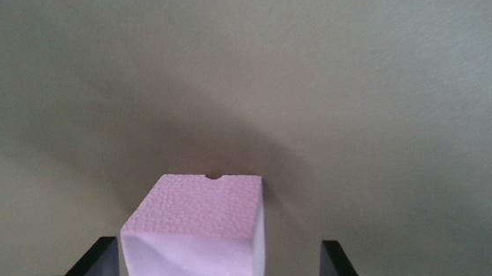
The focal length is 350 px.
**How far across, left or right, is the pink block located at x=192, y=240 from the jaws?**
0.010 m left

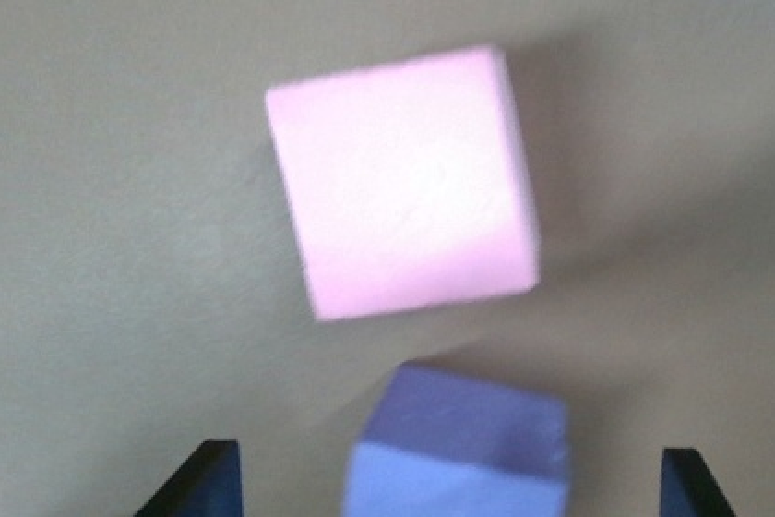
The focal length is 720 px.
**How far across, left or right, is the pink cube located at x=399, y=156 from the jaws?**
0.014 m left

